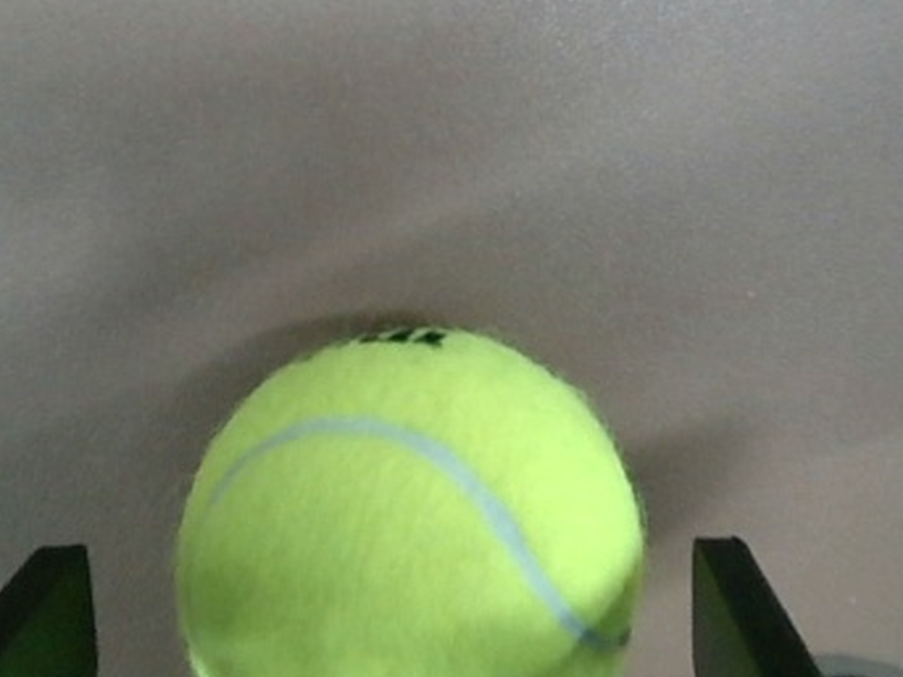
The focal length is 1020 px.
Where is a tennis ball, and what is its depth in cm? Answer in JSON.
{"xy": [412, 541], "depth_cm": 12.3}
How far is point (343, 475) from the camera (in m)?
0.13
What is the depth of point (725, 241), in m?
0.17
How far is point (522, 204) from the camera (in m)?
0.17
